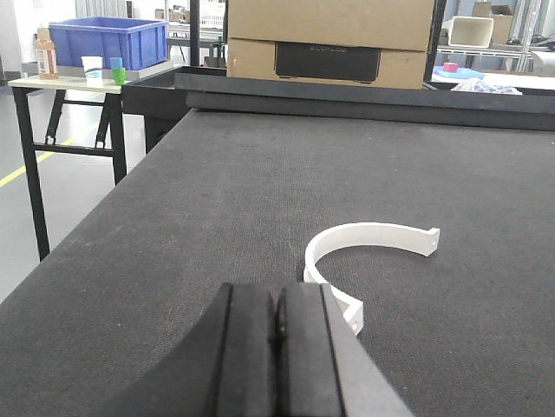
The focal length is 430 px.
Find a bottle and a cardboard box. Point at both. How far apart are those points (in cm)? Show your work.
Bottle: at (45, 48), depth ≈ 140.8 cm
Cardboard box: at (266, 60), depth ≈ 97.5 cm
Gap across the image ≈ 74.3 cm
Depth gap = 140.8 - 97.5 = 43.3 cm
Total distance = √(gap across the image² + depth gap²) = √(74.3² + 43.3²) = 86.0 cm
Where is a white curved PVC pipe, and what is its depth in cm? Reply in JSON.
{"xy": [388, 234], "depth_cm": 45.3}
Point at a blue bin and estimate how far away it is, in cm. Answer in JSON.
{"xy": [133, 39], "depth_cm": 151.9}
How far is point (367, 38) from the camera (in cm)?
95.5
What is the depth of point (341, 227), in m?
0.45
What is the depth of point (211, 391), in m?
0.07
